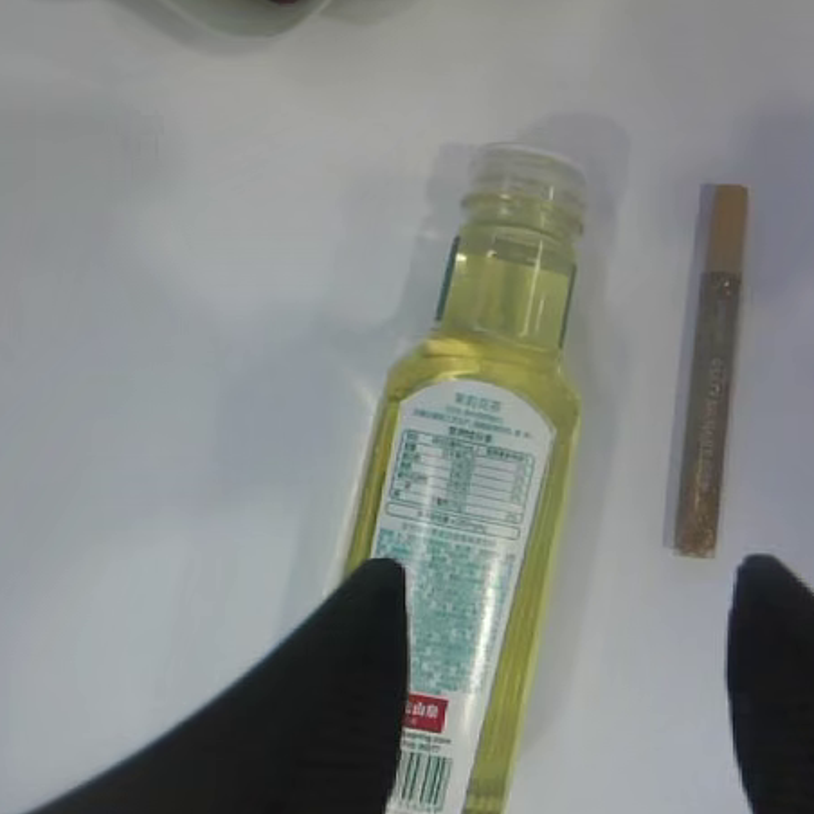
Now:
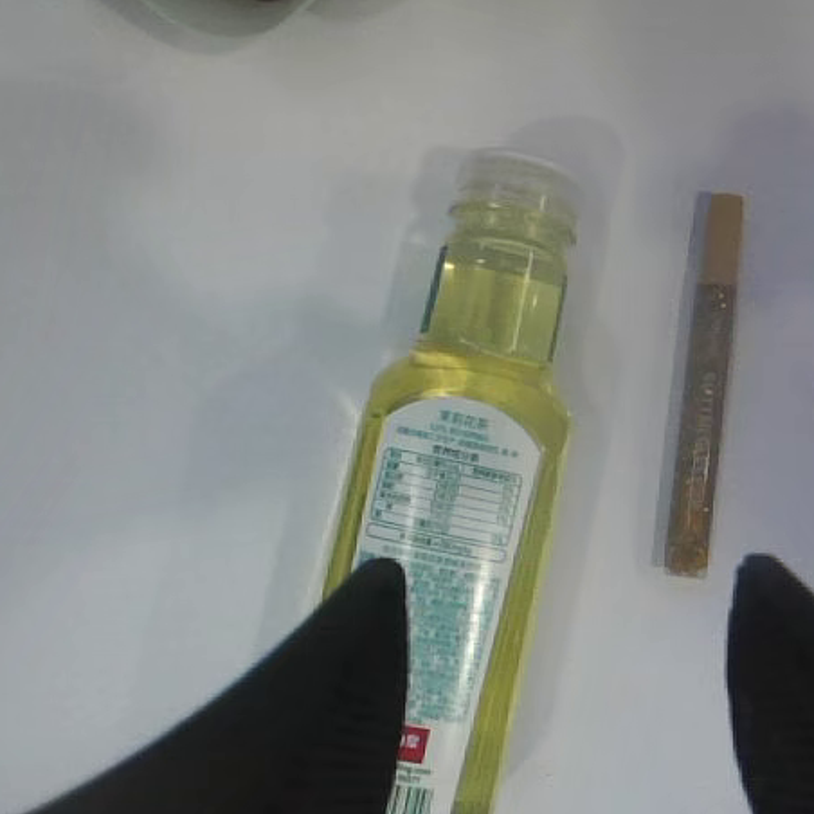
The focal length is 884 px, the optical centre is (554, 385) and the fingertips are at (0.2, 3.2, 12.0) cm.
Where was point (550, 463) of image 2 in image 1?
[561, 445]
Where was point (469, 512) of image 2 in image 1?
[484, 491]
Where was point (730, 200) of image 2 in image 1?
[734, 191]
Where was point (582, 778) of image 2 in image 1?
[595, 756]
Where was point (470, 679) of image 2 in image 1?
[487, 652]
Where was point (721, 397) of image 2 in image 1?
[727, 381]
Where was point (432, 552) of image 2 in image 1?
[449, 529]
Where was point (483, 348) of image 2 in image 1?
[496, 334]
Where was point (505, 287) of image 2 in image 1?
[516, 275]
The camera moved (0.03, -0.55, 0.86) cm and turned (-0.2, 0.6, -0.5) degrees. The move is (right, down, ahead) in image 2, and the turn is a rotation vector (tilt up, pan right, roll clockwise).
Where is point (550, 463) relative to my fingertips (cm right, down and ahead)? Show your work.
Same point in image 1: (561, 445)
Lens distortion: small
Corrected for the turn = (561, 445) rotated by (0.2, -0.6, 0.5) degrees = (551, 442)
Shift in y = 442 - 463 = -21 px
Pixels from centre = 442 - 385 = 57 px
Depth = (focal length · move down - pixels from centre · move ahead) / shift = (884 · (-0.55) - 57 · 0.86) / (-21) = (-486.2 - 49.02) / (-21) = -535.22 / (-21) = 25.5 cm
Right of the camera = (x - centre x) · depth / focal length = (550 - 554) · 25.5 / 884 = -0.1 cm
Down from the camera = (y - centre y) · depth / focal length = (463 - 385) · 25.5 / 884 = 2.2 cm
From the fingertips = (right, down, depth) - fingertips = (-0.1, 2.2, 25.5) - (0.2, 3.2, 12.0) = (-0.3, -1.0, 13.5) cm
Between the fingers? no
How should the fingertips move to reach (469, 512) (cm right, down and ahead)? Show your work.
Same point in image 1: (484, 491)
Lens distortion: small
Corrected for the turn = (484, 491) rotated by (0.2, -0.6, 0.5) degrees = (474, 487)
Shift in y = 487 - 512 = -25 px
Pixels from centre = 487 - 385 = 102 px
Depth = (focal length · move down - pixels from centre · move ahead) / shift = (884 · (-0.55) - 102 · 0.86) / (-25) = (-486.2 - 87.72) / (-25) = -573.92 / (-25) = 23.0 cm
Right of the camera = (x - centre x) · depth / focal length = (469 - 554) · 23.0 / 884 = -2.2 cm
Down from the camera = (y - centre y) · depth / focal length = (512 - 385) · 23.0 / 884 = 3.3 cm
From the fingertips = (right, down, depth) - fingertips = (-2.2, 3.3, 23.0) - (0.2, 3.2, 12.0) = (-2.4, 0.1, 11.0) cm
Between the fingers? no
